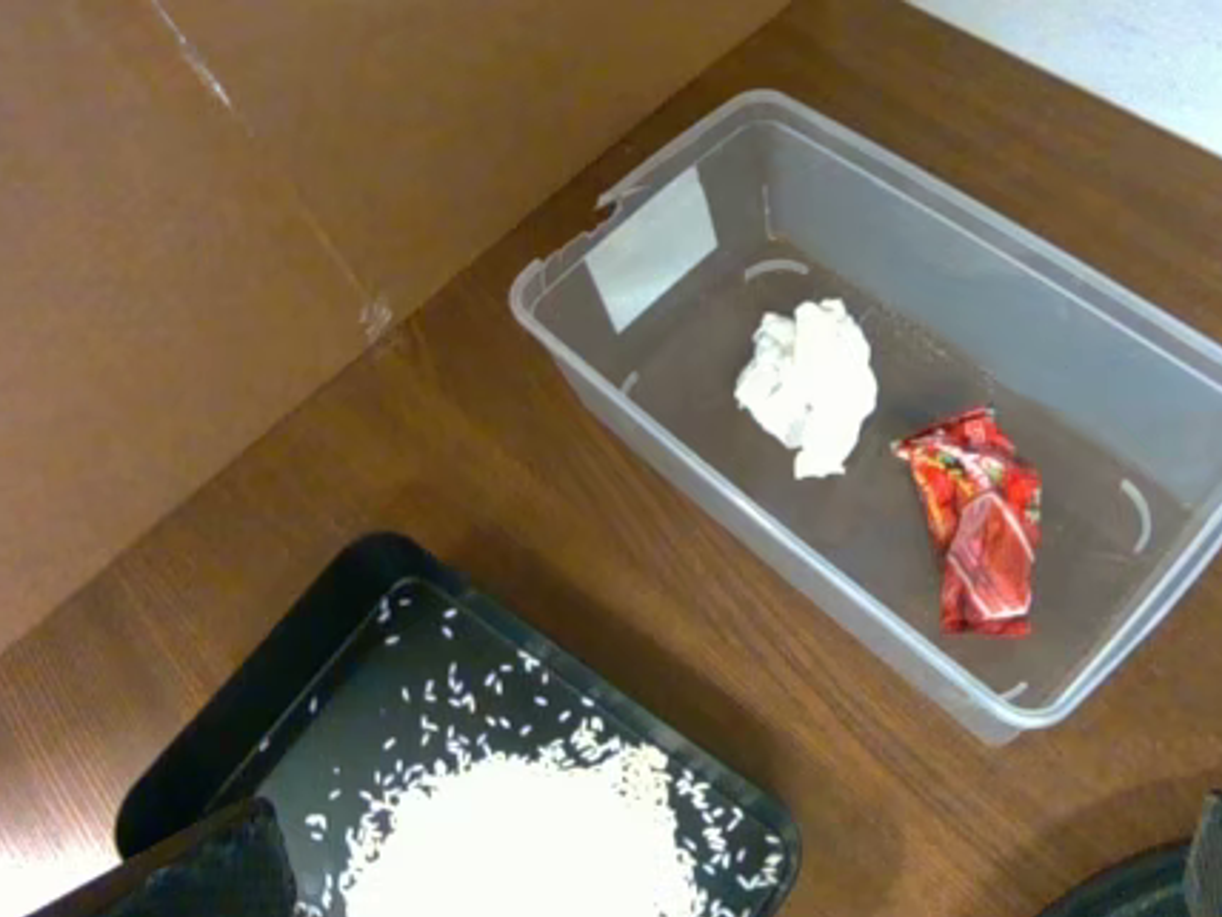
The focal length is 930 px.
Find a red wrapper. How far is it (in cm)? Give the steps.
Position in the image: (977, 484)
Edges: (954, 418), (1014, 636)
Size in pixels = sqrt((1014 - 954)^2 + (636 - 418)^2) = 226 px
True size: about 11.0 cm
Distance = focal length * true size / size in pixels = 930 * 11.0 / 226 = 45.3 cm
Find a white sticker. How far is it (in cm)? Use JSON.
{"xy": [660, 244], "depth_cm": 50.7}
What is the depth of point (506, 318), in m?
0.561
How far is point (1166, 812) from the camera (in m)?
0.400
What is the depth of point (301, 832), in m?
0.432
